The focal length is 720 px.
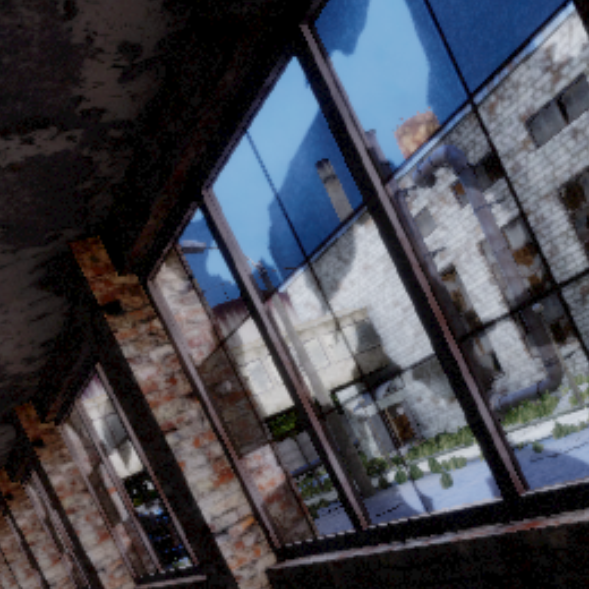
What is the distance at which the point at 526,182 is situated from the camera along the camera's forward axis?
2629cm

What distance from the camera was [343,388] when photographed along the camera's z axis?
37365 mm

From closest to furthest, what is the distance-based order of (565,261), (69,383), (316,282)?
(69,383), (565,261), (316,282)

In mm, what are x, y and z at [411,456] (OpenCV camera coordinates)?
(5093, 6986, 30252)

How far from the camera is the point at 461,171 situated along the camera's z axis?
27206 mm

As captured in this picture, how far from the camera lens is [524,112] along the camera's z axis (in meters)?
25.7

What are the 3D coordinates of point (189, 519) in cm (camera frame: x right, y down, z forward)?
(-72, 160, 510)

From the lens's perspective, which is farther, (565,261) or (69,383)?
(565,261)

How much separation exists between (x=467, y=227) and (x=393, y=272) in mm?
5528

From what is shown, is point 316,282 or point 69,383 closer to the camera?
point 69,383

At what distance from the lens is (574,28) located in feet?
76.9

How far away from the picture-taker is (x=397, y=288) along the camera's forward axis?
34.1m

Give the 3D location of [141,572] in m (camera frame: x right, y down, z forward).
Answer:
(-1.82, 3.39, 8.75)

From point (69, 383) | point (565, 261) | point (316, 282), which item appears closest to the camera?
point (69, 383)

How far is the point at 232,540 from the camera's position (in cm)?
482

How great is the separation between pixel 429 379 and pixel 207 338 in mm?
29573

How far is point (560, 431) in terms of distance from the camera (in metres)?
16.9

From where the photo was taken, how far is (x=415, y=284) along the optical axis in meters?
2.87

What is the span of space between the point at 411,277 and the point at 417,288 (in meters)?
0.05

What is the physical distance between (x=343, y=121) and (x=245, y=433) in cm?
277

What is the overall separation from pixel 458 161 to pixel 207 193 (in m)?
24.4

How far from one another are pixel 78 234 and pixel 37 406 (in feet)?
14.4
